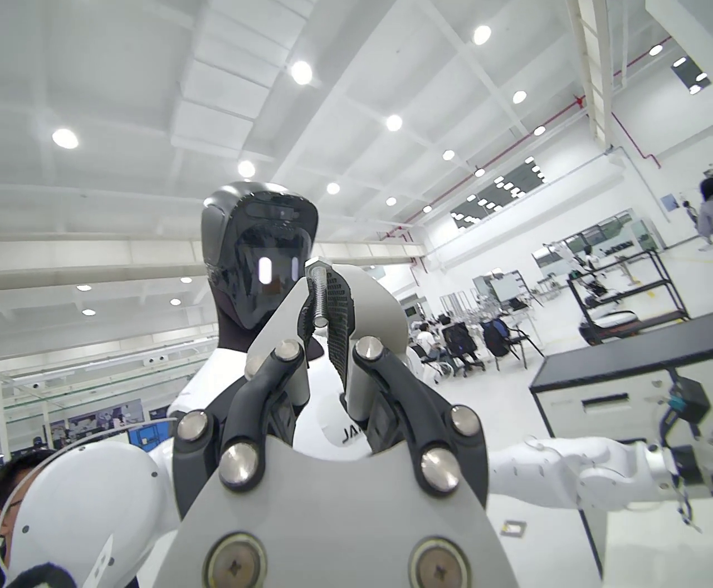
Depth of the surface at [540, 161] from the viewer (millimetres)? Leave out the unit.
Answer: 5103
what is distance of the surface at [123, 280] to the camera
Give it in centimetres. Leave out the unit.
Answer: 386.7
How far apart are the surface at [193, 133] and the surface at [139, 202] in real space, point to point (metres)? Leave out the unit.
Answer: 1.357
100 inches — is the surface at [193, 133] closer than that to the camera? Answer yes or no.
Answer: No.
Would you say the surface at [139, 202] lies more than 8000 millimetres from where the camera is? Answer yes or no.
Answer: No.
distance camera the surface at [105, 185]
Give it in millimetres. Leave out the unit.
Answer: 3334
